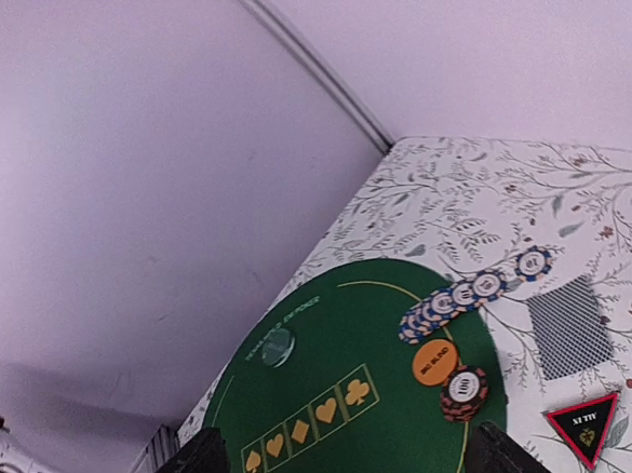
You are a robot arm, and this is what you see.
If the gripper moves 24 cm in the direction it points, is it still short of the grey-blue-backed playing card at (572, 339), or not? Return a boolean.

False

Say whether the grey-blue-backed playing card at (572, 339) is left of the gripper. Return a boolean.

False

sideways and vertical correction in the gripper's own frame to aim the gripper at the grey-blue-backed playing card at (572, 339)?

Right 19.4 cm / down 8.9 cm

